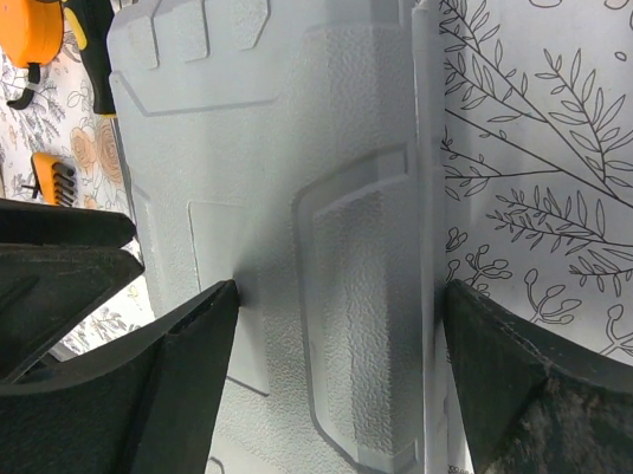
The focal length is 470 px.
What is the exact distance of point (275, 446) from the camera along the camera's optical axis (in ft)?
0.511

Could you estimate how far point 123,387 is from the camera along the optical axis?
75 millimetres

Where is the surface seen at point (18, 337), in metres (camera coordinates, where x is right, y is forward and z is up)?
(-0.111, 0.178, -0.038)

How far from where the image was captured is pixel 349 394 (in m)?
0.127

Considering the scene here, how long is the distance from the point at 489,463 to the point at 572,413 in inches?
1.84

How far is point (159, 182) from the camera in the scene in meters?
0.165

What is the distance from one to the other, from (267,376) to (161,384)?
0.064 meters

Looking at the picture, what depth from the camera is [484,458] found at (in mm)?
106

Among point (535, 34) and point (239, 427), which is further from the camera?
point (239, 427)

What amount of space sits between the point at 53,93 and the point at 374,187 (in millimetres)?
292

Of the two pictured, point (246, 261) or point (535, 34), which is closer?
point (535, 34)

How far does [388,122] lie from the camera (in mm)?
106

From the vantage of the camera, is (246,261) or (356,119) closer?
(356,119)

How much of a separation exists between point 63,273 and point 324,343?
10.9 cm

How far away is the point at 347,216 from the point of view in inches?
4.45

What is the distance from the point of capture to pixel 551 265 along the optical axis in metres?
0.130

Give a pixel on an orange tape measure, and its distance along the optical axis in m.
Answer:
(25, 10), 0.267 m

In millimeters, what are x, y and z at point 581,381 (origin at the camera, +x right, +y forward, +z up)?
(39, 66, -21)
